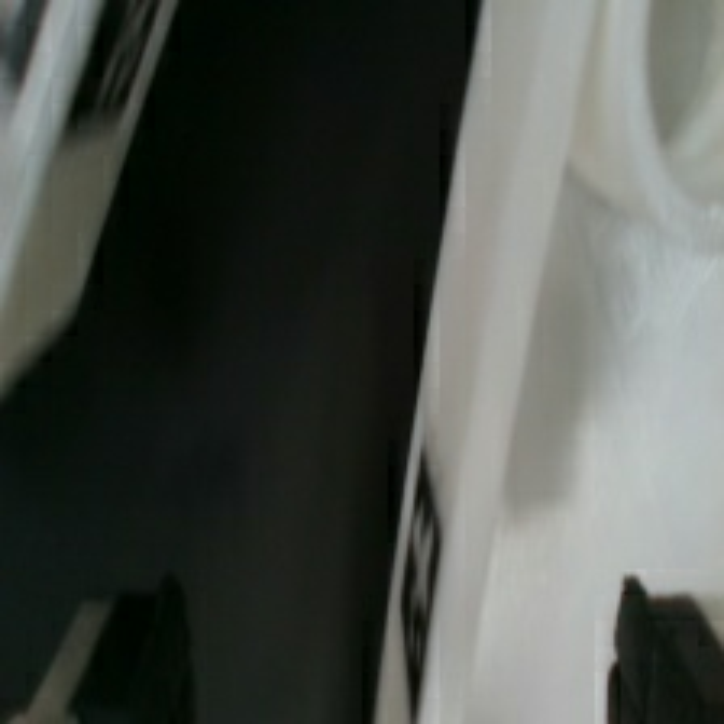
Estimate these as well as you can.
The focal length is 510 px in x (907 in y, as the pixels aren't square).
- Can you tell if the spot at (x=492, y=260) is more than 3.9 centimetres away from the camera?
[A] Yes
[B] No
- A
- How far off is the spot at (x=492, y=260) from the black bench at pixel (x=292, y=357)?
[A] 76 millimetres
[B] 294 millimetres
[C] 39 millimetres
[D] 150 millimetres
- C
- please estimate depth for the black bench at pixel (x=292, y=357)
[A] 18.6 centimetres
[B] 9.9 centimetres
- B
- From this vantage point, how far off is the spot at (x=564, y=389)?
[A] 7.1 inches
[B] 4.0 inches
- B
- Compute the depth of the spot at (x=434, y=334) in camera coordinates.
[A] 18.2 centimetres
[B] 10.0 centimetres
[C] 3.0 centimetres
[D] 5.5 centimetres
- B
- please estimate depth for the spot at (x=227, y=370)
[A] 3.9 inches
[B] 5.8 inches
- A
